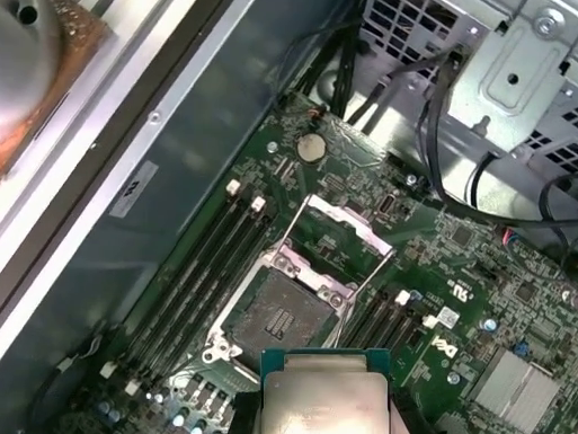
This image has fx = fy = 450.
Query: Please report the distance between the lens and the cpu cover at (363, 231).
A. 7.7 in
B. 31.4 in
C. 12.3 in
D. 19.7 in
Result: C. 12.3 in
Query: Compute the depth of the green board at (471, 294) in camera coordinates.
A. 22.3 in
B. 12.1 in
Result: B. 12.1 in
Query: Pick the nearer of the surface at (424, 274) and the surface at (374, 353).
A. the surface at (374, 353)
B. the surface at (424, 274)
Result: A. the surface at (374, 353)
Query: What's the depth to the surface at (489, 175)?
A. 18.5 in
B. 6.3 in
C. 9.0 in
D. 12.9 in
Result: D. 12.9 in
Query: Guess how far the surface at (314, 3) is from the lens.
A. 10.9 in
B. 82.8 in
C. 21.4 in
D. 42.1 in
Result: A. 10.9 in
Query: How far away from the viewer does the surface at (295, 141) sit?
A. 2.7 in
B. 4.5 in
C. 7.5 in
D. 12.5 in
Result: D. 12.5 in
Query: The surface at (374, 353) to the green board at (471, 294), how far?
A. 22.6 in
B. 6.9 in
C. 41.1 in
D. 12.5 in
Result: B. 6.9 in
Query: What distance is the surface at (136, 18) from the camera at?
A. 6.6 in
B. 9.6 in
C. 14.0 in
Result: C. 14.0 in
